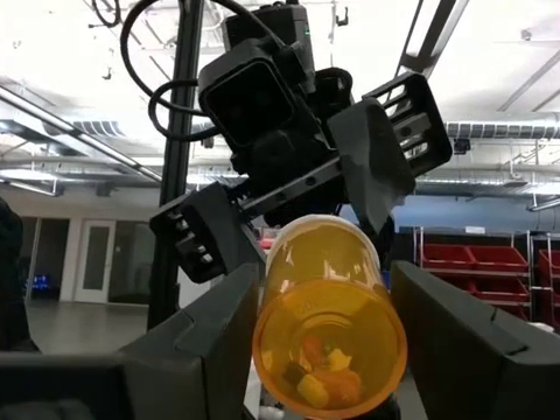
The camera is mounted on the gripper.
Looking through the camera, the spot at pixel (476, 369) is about 6.4 centimeters away.
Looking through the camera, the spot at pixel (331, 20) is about 278.9 centimeters away.
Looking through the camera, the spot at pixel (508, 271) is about 388.5 centimeters away.
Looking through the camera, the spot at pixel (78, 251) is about 532.9 centimeters away.
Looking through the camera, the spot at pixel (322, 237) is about 11.8 centimeters away.
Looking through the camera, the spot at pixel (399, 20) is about 279.7 centimeters away.
